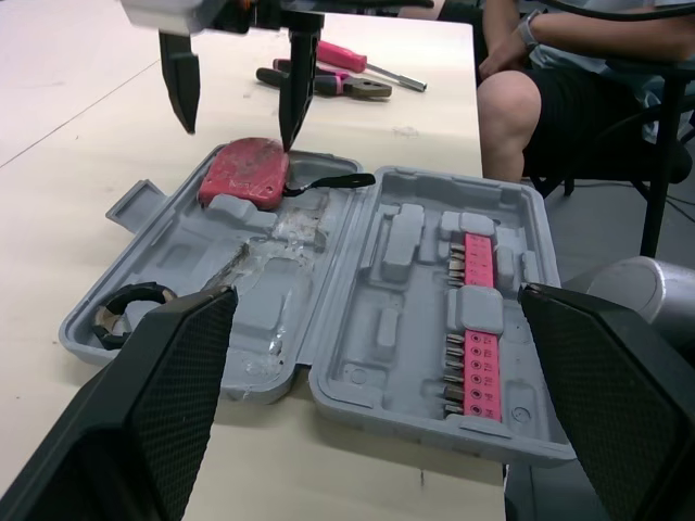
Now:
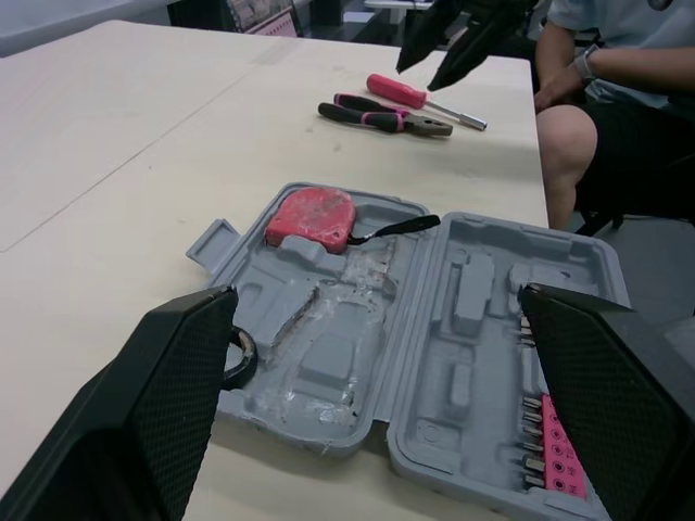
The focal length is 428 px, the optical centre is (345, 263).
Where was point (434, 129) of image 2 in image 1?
[373, 90]
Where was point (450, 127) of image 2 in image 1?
[389, 88]
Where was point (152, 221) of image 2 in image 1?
[76, 190]
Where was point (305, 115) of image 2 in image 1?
[243, 81]
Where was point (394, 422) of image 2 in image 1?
[317, 365]
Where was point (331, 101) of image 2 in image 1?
[270, 66]
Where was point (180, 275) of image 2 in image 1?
[105, 241]
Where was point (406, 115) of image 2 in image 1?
[345, 77]
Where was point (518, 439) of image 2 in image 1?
[442, 373]
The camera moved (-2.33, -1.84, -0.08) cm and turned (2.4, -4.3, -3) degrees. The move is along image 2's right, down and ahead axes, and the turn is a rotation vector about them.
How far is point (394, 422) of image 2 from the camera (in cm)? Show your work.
Match in image 1: (317, 365)
Lens distortion: small
With the camera's turn undone = (317, 365) rotated by (-2.4, 4.3, 3) degrees = (343, 383)
Shift in x = 343 - 394 = -51 px
Pixels from centre = 343 - 345 = -2 px
Depth = (focal length * move right - pixels from centre * move ahead) / shift = (428 * (-2.33) - (-2) * (-0.08)) / (-51) = (-997.24 - 0.16) / (-51) = -997.4 / (-51) = 19.6 cm
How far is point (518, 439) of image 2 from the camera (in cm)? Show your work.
Match in image 1: (442, 373)
Lens distortion: small
With the camera's turn undone = (442, 373) rotated by (-2.4, 4.3, 3) degrees = (471, 401)
Shift in x = 471 - 518 = -47 px
Pixels from centre = 471 - 345 = 126 px
Depth = (focal length * move right - pixels from centre * move ahead) / shift = (428 * (-2.33) - 126 * (-0.08)) / (-47) = (-997.24 - (-10.08)) / (-47) = -987.16 / (-47) = 21.0 cm
